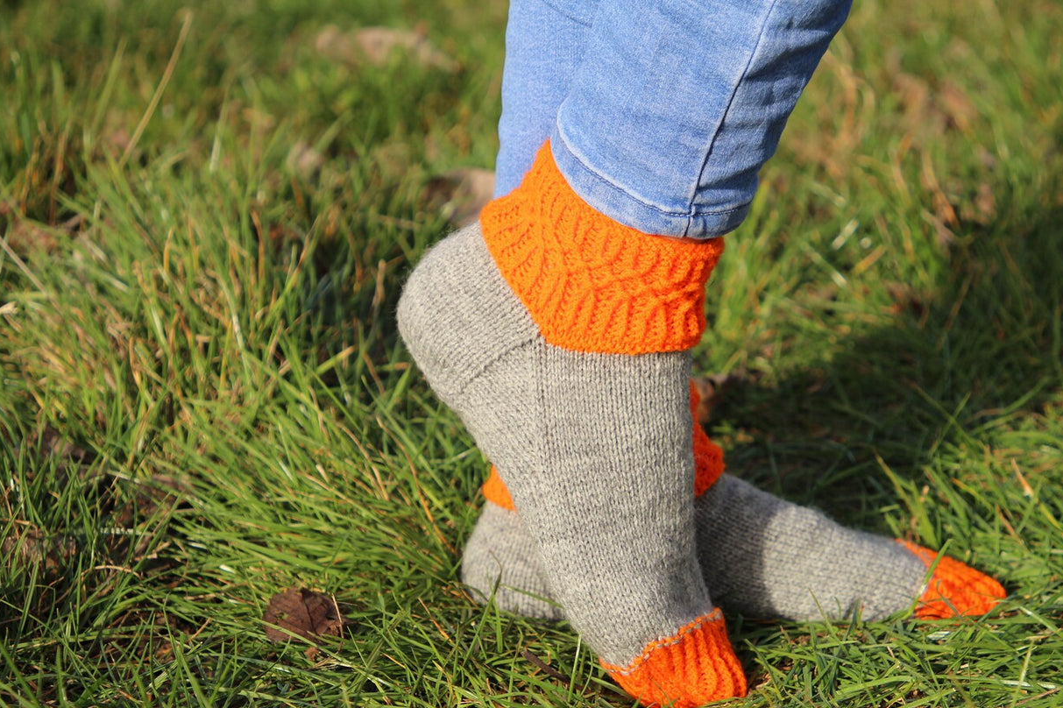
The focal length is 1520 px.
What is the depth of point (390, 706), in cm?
68.1
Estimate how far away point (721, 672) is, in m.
0.708
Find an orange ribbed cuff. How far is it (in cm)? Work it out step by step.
Location: (596, 270)
Opposite edges: (485, 207), (703, 330)
Apparent size = sqrt((703 - 485)^2 + (330 - 207)^2) = 250 px
True size: about 11.0 cm
Distance = focal length * true size / apparent size = 1520 * 11.0 / 250 = 66.9 cm
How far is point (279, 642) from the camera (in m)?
0.717
